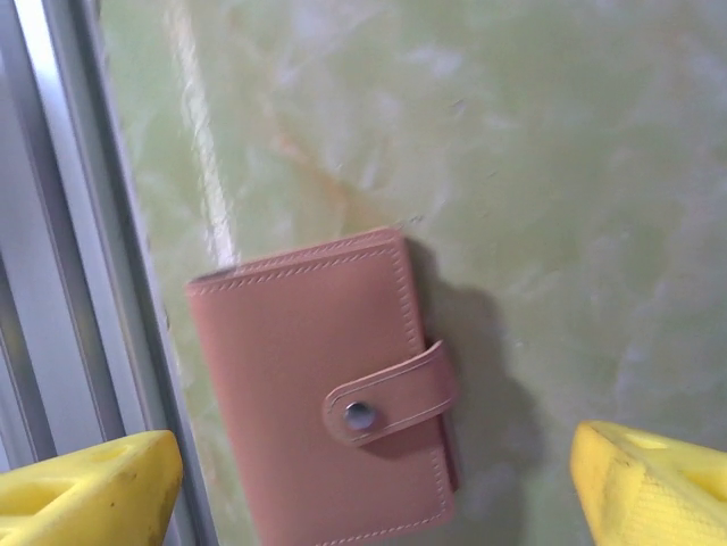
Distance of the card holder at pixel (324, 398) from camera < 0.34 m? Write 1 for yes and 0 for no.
1
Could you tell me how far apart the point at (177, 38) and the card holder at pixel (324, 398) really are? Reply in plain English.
A straight line from the point at (177, 38) to the card holder at pixel (324, 398) would be 0.132 m long.
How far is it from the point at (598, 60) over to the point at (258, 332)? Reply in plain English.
The Euclidean distance from the point at (598, 60) to the point at (258, 332) measures 0.146 m.
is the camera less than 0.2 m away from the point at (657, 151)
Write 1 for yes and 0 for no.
1
